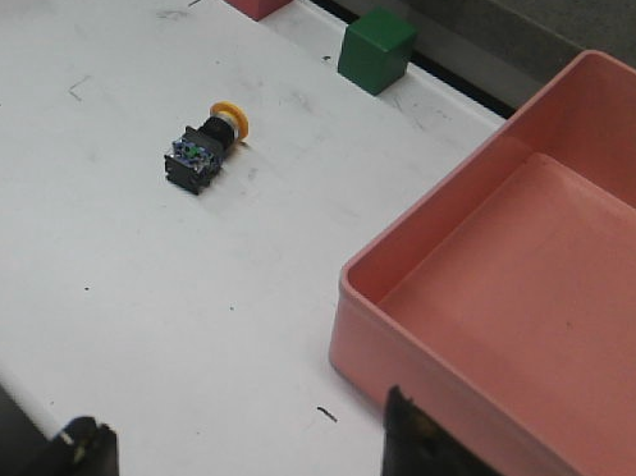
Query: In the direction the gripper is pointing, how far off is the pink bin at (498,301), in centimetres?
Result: 34.1
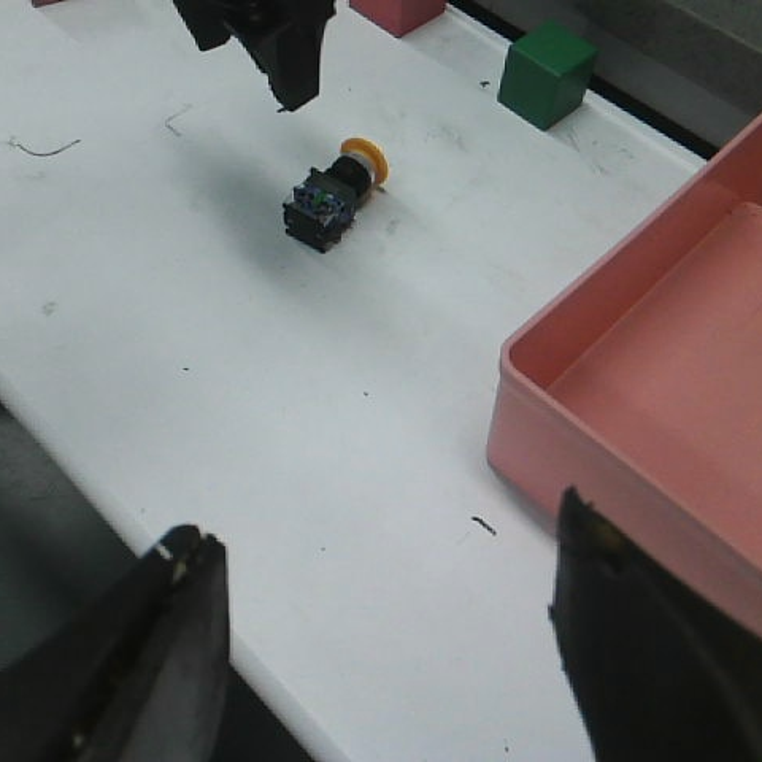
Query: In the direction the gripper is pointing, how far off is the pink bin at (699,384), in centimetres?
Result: 34.1
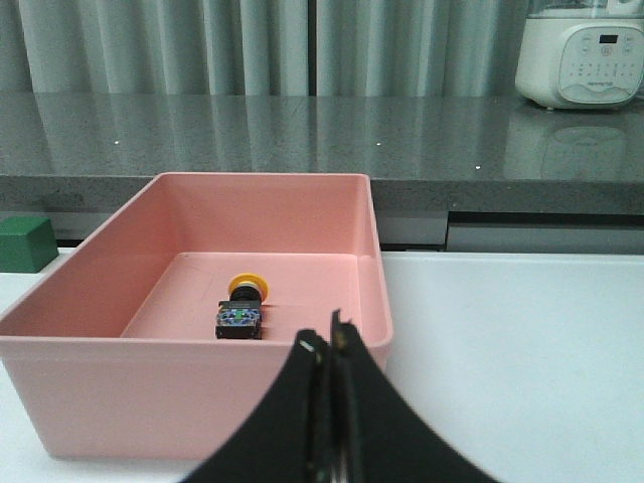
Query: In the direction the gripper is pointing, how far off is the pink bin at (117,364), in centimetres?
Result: 14.7
